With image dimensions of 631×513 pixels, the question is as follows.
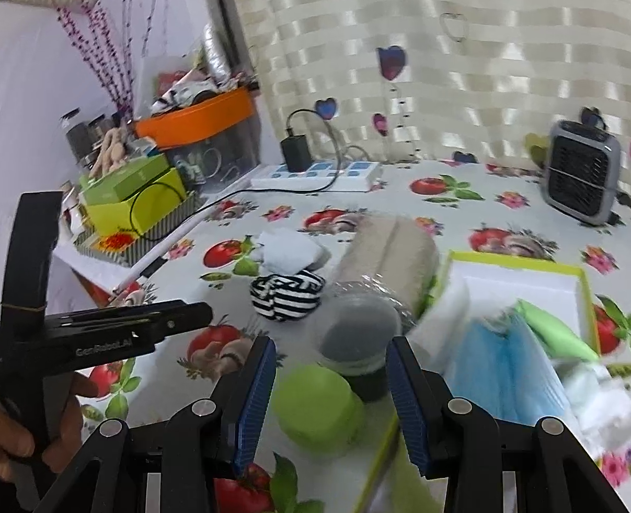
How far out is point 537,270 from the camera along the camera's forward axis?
0.27m

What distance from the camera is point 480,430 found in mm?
63

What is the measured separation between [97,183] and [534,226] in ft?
2.87

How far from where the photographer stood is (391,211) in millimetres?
464

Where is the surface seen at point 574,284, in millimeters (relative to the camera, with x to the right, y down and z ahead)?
(264, 27, 249)

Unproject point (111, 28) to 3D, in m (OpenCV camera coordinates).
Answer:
(-0.664, -0.736, 0.680)

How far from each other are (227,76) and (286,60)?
0.552ft

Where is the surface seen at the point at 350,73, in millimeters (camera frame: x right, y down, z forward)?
(63, -344, 534)

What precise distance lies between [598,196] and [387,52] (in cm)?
40.5

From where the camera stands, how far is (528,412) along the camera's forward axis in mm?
140

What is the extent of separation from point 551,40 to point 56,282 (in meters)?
1.53

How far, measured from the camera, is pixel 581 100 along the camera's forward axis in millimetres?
342

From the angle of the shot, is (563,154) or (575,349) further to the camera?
(563,154)

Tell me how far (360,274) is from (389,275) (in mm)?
24

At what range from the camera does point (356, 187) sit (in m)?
0.54

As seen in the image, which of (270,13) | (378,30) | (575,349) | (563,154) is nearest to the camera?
(575,349)

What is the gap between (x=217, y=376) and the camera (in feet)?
0.96

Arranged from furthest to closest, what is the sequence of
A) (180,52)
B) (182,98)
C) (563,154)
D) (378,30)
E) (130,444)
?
(180,52) → (182,98) → (378,30) → (563,154) → (130,444)

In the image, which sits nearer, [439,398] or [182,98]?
[439,398]

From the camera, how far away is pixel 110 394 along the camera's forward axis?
296 mm

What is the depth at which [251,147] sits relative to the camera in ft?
2.55

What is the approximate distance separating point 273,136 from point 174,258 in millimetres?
413
